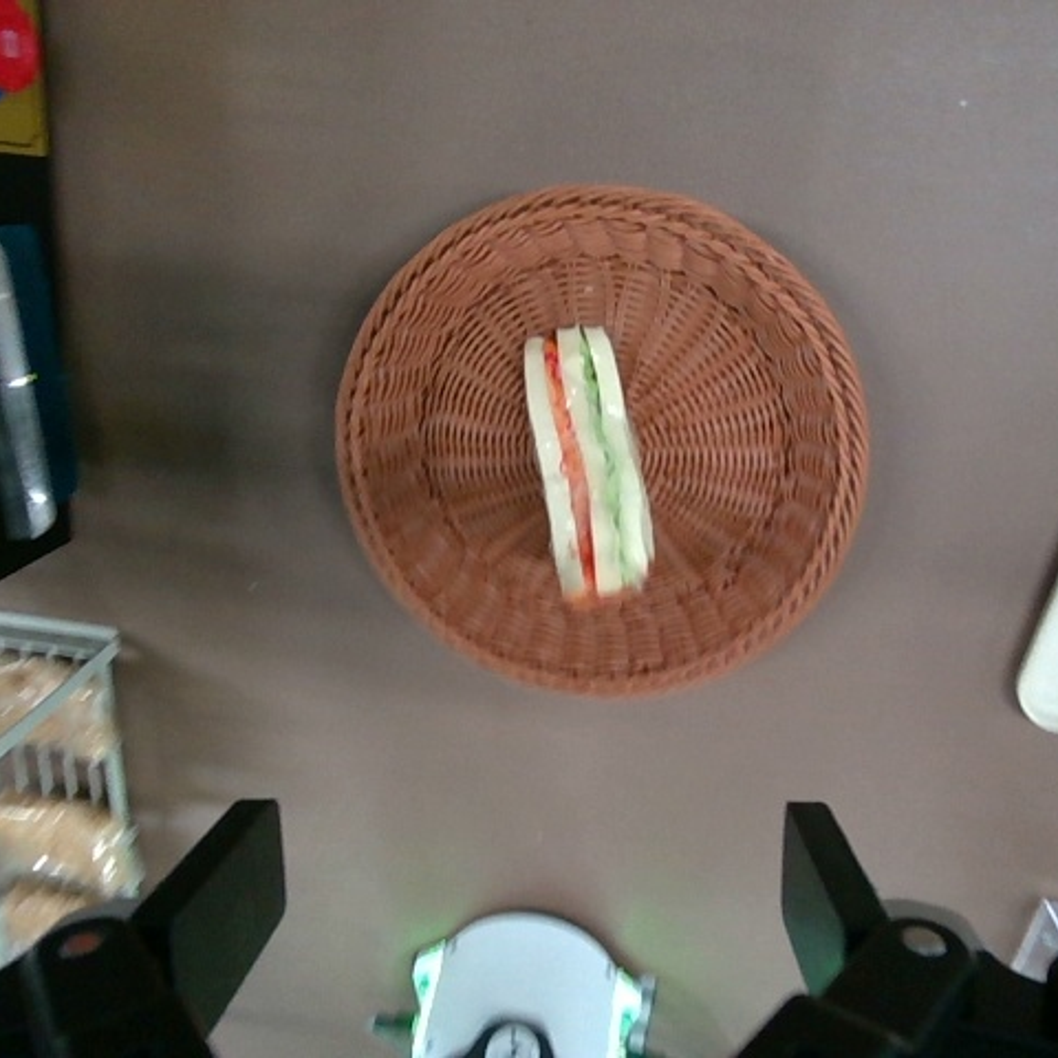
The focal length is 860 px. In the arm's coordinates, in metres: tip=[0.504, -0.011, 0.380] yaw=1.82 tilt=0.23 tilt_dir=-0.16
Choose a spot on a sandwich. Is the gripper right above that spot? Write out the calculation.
Sandwich: at (589, 463)
Spot straight below the gripper: (630, 419)
Gap right in the image ≈ -0.019 m
Gap up in the image ≈ -0.016 m
Image right, in the arm's axes = (cos(yaw), sin(yaw)) = (cos(1.82), sin(1.82)) = (-0.247, 0.969)
Image up, in the arm's axes = (-sin(yaw), cos(yaw)) = (-0.969, -0.247)
Move = gap right × image right + gap up × image up = -0.019 × (-0.247, 0.969) + (-0.016) × (-0.969, -0.247) = (0.020, -0.014) m
New position = tip + move = (0.504, -0.011) + (0.020, -0.014) = (0.524, -0.025) m
Length of the move = √(0.020² + (-0.014)²) = 0.024 m
Lined up (within 0.02 m)? 0.024 ≥ 0.02, so no
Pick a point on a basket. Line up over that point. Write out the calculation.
Basket: at (411, 552)
Spot straight below the gripper: (630, 419)
Gap right in the image ≈ -0.134 m
Gap up in the image ≈ -0.089 m
Image right, in the arm's axes = (cos(yaw), sin(yaw)) = (cos(1.82), sin(1.82)) = (-0.247, 0.969)
Image up, in the arm's axes = (-sin(yaw), cos(yaw)) = (-0.969, -0.247)
Move = gap right × image right + gap up × image up = -0.134 × (-0.247, 0.969) + (-0.089) × (-0.969, -0.247) = (0.119, -0.108) m
New position = tip + move = (0.504, -0.011) + (0.119, -0.108) = (0.623, -0.119) m
Length of the move = √(0.119² + (-0.108)²) = 0.161 m
Lined up before moving (within 0.02 m)? 0.161 ≥ 0.02, so no
